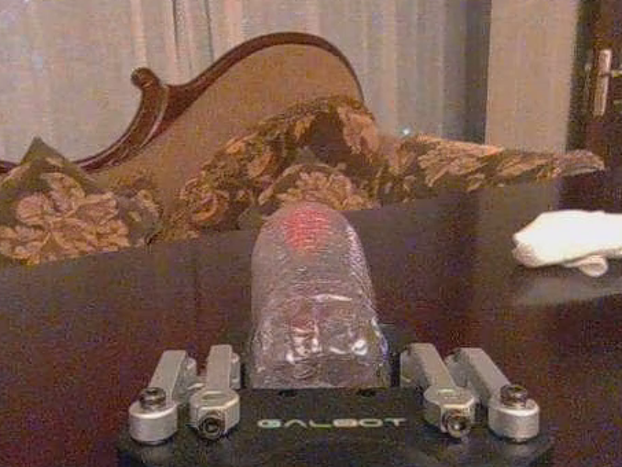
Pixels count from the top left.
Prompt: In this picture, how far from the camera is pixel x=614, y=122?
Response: 215.9 centimetres, roughly.

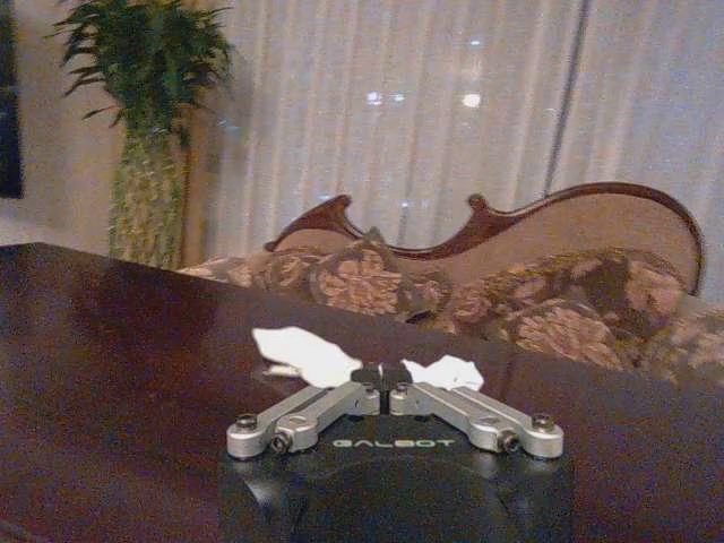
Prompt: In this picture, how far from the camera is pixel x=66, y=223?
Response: 263.2 centimetres, roughly.

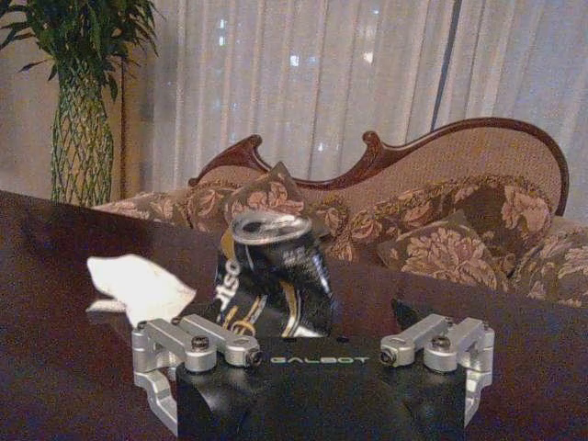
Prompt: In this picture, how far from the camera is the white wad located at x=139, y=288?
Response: 28.6 centimetres, roughly.

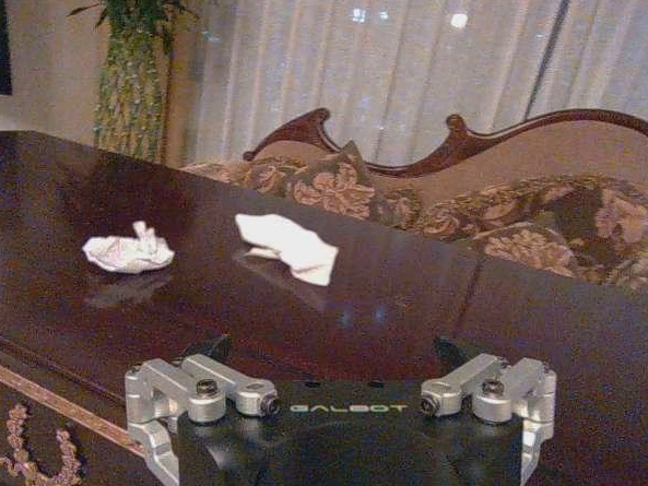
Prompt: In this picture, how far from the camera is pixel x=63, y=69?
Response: 255.4 centimetres, roughly.

